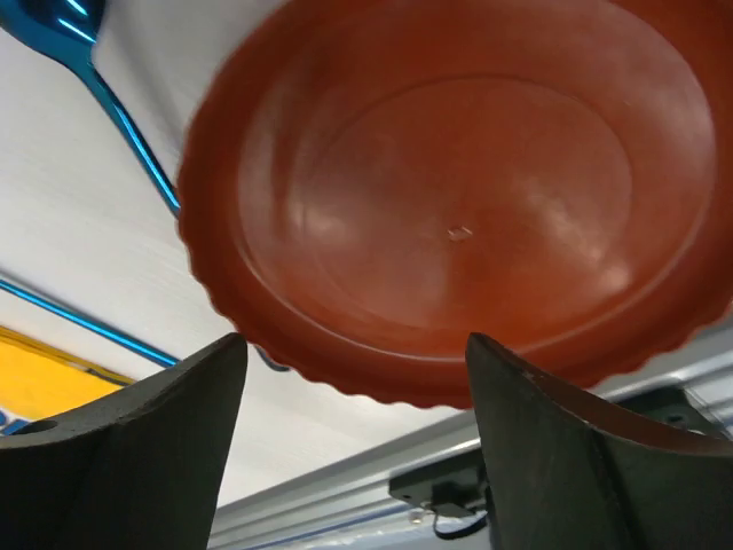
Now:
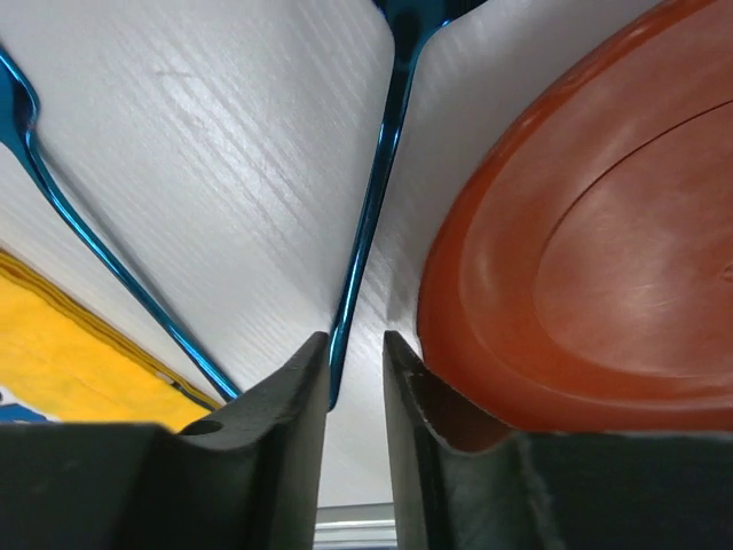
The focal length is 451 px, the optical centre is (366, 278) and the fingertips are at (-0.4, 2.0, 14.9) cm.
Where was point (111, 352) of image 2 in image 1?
[23, 352]
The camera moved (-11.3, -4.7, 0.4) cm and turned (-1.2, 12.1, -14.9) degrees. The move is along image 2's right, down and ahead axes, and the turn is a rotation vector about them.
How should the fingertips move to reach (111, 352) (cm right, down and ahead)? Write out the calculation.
Match in image 1: (23, 352)
Lens distortion: small
With the camera's turn undone = (23, 352) rotated by (1.2, -12.1, 14.9) degrees = (-167, 233)
Shift in x = -167 - 111 = -278 px
Pixels from centre = -167 - 366 = -533 px
Depth = (focal length * move right - pixels from centre * move ahead) / shift = (451 * (-11.3) - (-533) * 0.4) / (-278) = (-5096.3 - (-213.2)) / (-278) = -4883.1 / (-278) = 17.6 cm
Right of the camera = (x - centre x) * depth / focal length = (111 - 366) * 17.6 / 451 = -10.0 cm
Down from the camera = (y - centre y) * depth / focal length = (352 - 278) * 17.6 / 451 = 2.9 cm
Offset = (right, down, depth) - fingertips = (-10.0, 2.9, 17.6) - (-0.4, 2.0, 14.9) = (-9.6, 0.9, 2.7) cm
Would the fingertips close on that exact spot? no
